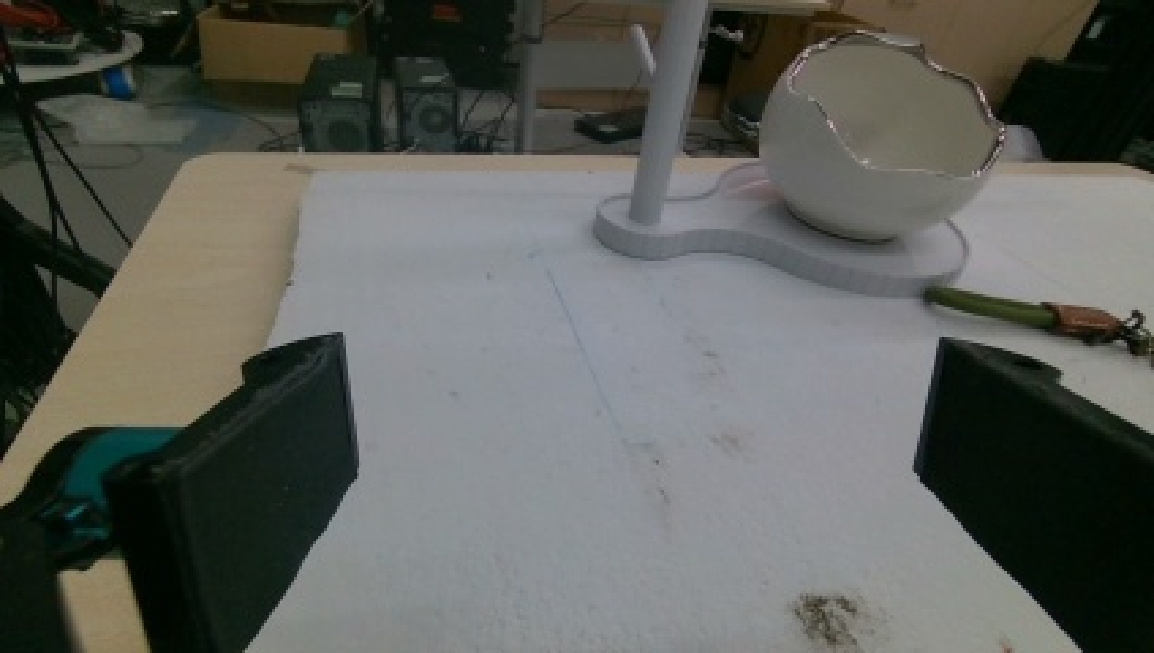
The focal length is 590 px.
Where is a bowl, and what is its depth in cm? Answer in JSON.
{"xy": [883, 131], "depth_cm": 40.3}
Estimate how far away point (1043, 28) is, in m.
2.784
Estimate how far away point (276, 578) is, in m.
0.068
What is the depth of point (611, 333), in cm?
28.7
